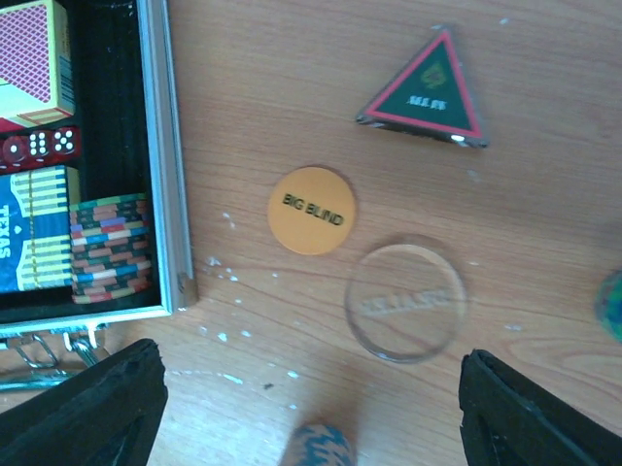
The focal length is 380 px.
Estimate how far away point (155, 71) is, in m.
0.198
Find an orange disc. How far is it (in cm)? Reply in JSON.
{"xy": [312, 208], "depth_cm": 21.1}
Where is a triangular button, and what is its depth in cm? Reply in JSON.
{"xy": [426, 101], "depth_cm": 19.7}
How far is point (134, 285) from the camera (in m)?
0.187
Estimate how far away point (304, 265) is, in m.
0.212
